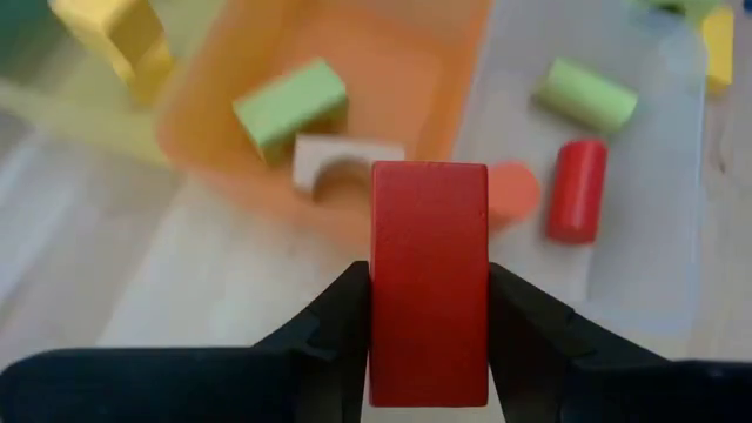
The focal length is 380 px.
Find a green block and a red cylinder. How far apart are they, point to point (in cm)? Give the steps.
Green block: pixel (301, 100), depth ≈ 21.4 cm
Red cylinder: pixel (583, 154), depth ≈ 23.4 cm
Gap in the image plane ≈ 17.2 cm
Depth gap = 23.4 - 21.4 = 2.0 cm
Straight-line distance = √(gap in the image plane² + depth gap²) = √(17.2² + 2.0²) = 17.3 cm
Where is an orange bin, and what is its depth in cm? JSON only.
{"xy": [397, 46], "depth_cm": 27.1}
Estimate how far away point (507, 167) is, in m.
0.183
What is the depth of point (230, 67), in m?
0.206
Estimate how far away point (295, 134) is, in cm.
21.8
